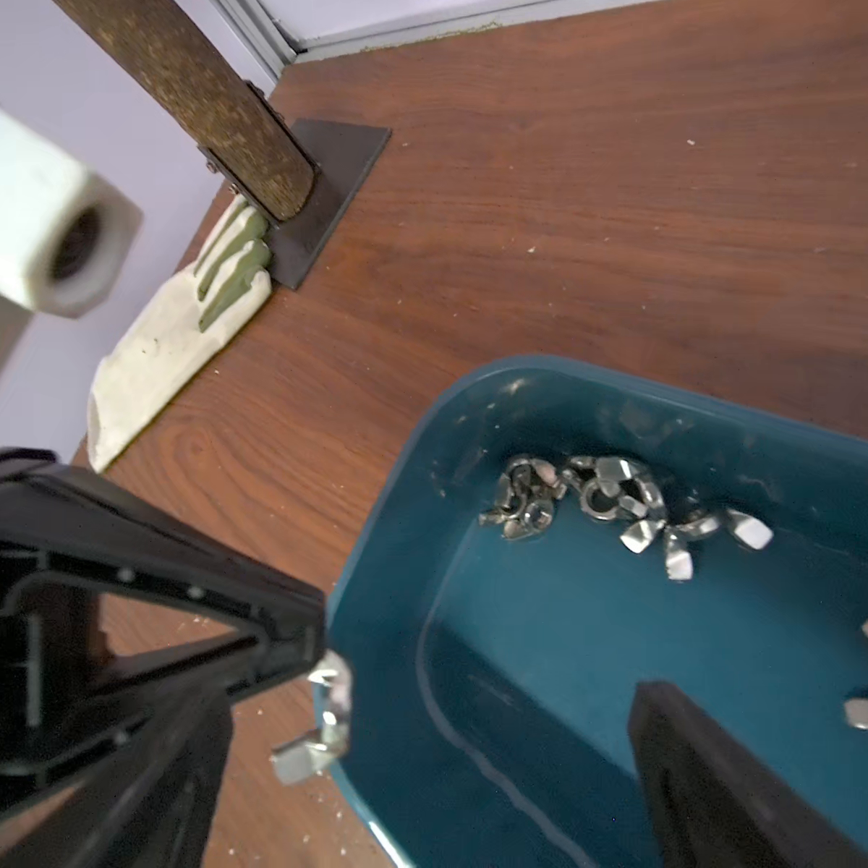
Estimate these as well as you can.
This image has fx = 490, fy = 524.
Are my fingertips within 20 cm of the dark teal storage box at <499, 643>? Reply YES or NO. YES
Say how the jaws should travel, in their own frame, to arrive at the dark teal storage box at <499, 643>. right by 4.0 cm, down by 8.7 cm, forward by 9.5 cm
